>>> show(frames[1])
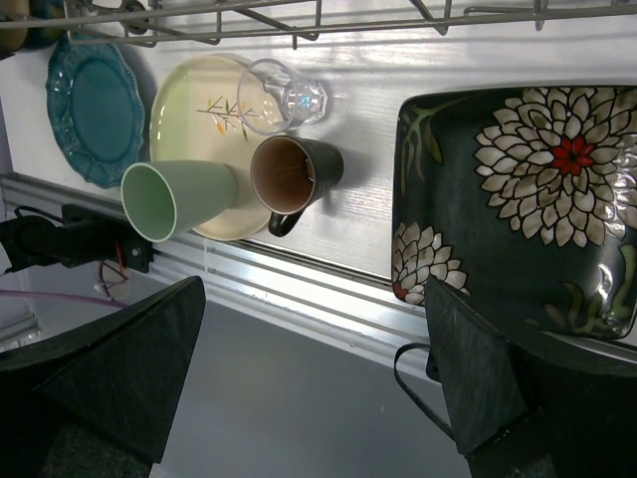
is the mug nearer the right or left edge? left
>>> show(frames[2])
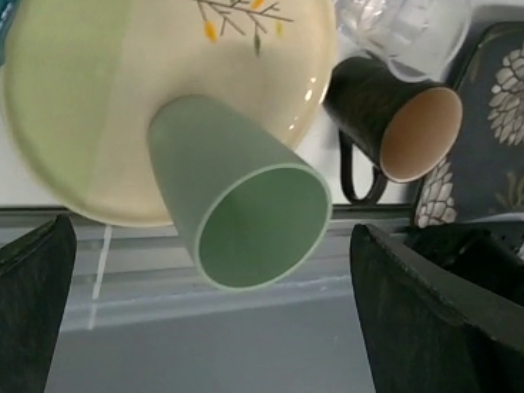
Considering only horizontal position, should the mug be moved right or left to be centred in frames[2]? left
